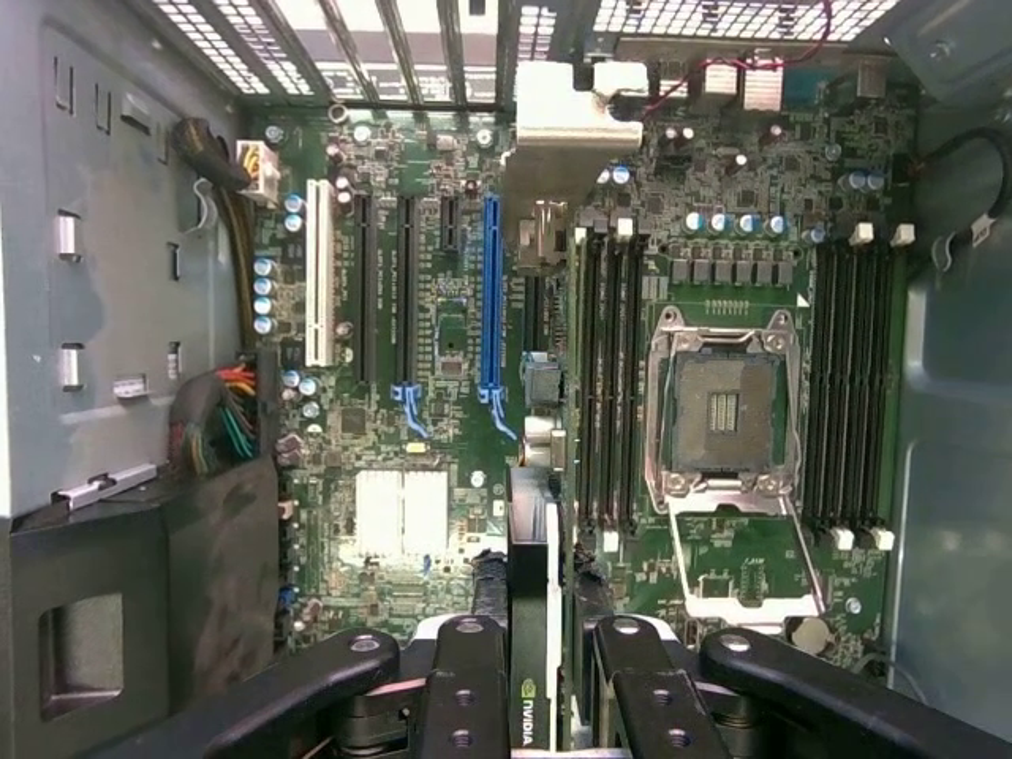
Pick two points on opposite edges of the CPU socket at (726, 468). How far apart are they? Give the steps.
Actual size: about 7.8 cm
Opposite edges: (645, 476), (799, 461)
Size in pixels = sqrt((799 - 645)^2 + (476 - 461)^2) = 155 px
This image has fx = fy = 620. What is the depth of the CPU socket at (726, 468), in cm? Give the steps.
Depth = focal length * actual size / size in pixels = 620 * 7.8 / 155 = 31.2 cm
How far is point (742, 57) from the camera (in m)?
0.269
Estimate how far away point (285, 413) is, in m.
0.301
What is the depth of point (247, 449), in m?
0.280
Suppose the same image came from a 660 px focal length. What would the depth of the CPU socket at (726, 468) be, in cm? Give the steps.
Depth = focal length * actual size / size in pixels = 660 * 7.8 / 155 = 33.2 cm
